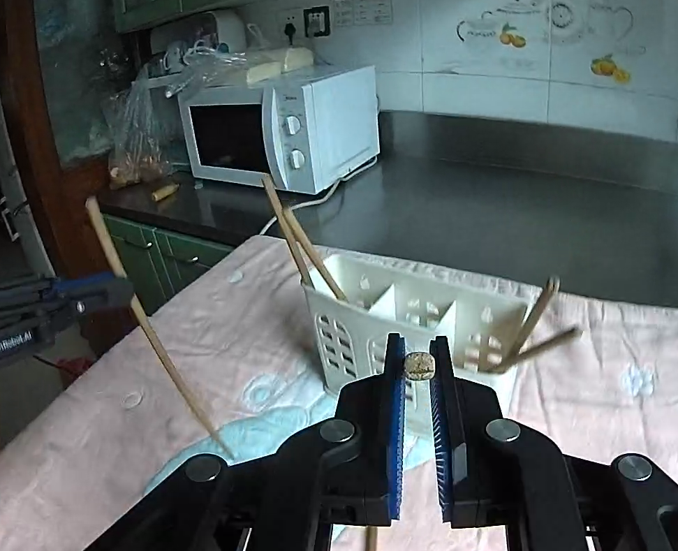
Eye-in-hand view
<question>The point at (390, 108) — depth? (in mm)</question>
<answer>1101</answer>
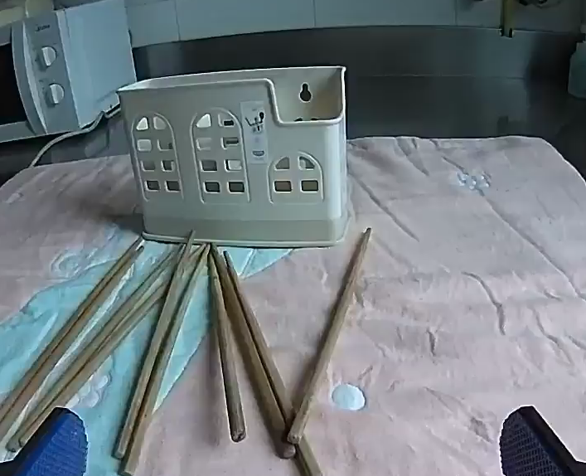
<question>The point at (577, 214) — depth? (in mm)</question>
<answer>455</answer>
